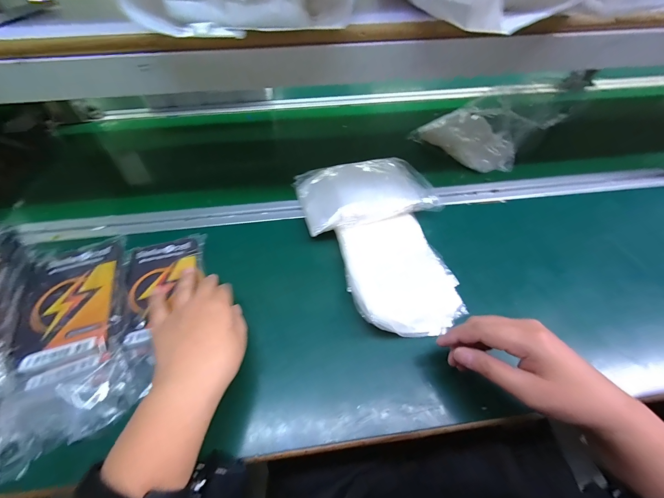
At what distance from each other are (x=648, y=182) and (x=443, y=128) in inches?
14.26

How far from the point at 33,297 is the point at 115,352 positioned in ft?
0.417

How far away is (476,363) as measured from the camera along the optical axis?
24.9cm

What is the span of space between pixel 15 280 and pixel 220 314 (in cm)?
22.0

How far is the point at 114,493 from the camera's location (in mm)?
181

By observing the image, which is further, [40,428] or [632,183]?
[632,183]

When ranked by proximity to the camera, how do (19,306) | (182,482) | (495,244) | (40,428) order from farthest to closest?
(495,244) > (19,306) > (40,428) > (182,482)

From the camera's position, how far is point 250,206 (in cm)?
47.0

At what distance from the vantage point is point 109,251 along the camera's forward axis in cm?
33.2

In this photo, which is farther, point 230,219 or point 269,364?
point 230,219

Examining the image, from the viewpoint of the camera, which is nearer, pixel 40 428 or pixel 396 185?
pixel 40 428

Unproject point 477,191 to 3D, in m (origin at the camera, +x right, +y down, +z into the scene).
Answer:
(0.252, -0.100, 0.490)

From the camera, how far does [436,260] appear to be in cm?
37.9

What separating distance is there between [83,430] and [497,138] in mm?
725

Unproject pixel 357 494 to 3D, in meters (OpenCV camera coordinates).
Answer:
(0.030, 0.292, 0.335)

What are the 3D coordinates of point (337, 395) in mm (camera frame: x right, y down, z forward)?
(6, 172, 330)

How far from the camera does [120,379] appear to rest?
26.5 centimetres

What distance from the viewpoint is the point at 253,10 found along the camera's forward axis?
0.850 feet

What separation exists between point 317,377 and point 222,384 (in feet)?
0.422

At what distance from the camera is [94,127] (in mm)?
605

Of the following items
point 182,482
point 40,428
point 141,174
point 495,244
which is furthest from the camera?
point 141,174

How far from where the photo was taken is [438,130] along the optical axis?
1.744ft

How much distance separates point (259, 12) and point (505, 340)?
0.362 meters
